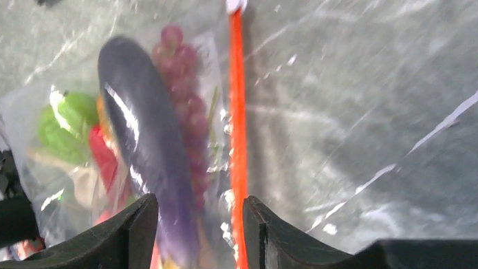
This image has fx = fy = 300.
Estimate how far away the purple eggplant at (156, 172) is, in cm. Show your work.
Real size ≈ 4.2 cm
Opposite edges: (132, 182), (188, 161)
Size in the image = √((188 − 132)² + (182 − 161)²) = 60 px
Distance from the camera = focal length × real size ÷ size in the image = 300 × 4.2 ÷ 60 = 21.0 cm
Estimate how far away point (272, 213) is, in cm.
11.0
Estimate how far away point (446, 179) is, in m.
0.183
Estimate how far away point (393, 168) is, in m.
0.197
